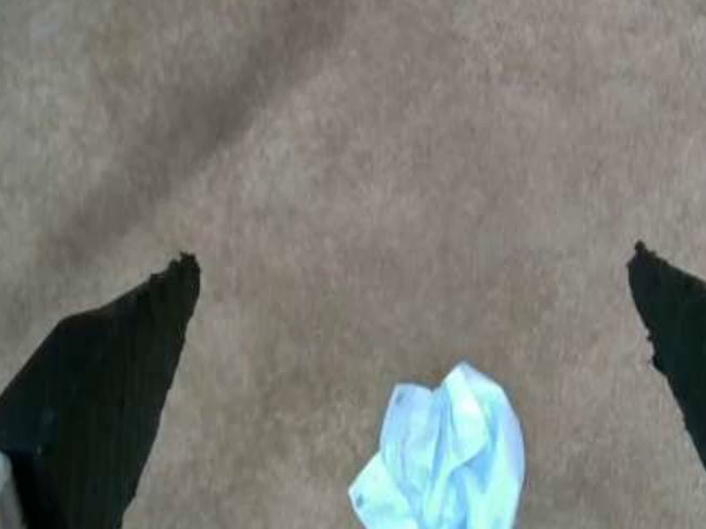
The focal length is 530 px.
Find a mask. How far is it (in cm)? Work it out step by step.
Position in the image: (444, 490)
Opposite edges: (356, 513), (525, 466)
Span in the image = √((525 − 356)² + (513 − 466)²) = 175 px
True span ≈ 11.3 cm
Depth = focal length × true span / span in the image = 530 × 11.3 / 175 = 34.2 cm
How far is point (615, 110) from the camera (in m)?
0.324
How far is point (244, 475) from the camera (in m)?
0.392
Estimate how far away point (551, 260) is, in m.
0.329
